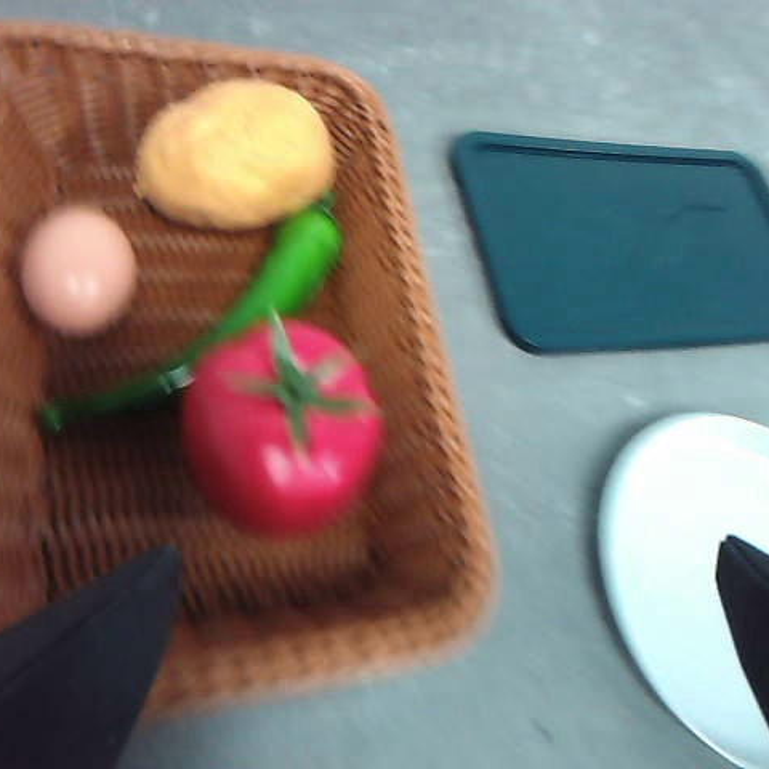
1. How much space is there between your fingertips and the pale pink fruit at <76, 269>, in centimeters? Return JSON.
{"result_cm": 24.9}
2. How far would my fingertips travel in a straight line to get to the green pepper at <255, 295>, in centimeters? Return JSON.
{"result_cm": 24.0}
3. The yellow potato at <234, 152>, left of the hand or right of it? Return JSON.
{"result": "left"}
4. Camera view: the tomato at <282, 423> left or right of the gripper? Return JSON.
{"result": "left"}
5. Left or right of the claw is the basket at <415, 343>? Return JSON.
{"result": "left"}
